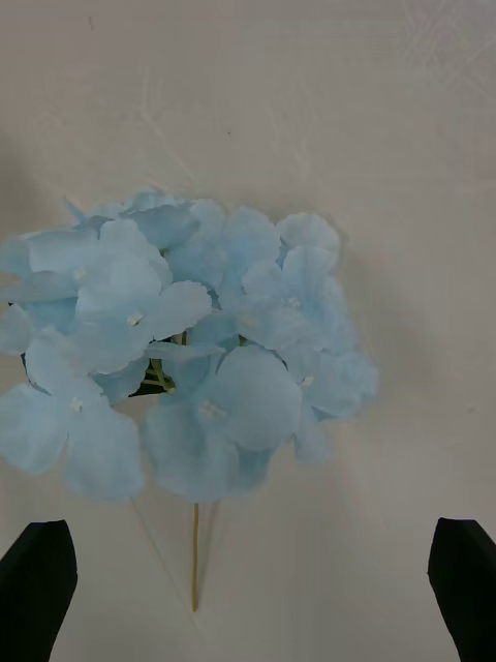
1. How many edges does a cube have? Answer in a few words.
Twelve edges.
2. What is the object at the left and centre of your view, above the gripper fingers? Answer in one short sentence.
It is a cluster of pale blue flowers that look artificial, on a thin stem.
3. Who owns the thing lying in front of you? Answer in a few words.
Can't tell from the photo.
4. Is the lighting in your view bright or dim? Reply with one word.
Dim
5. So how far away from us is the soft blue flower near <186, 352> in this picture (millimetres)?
138
